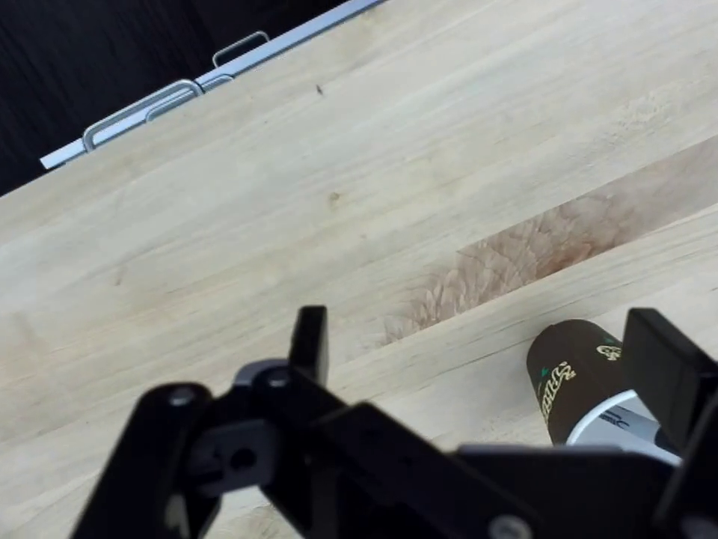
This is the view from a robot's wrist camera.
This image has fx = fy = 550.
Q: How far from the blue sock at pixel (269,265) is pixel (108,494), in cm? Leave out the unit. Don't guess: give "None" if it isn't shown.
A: None
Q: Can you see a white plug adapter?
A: no
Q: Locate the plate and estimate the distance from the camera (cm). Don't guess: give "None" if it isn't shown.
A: None
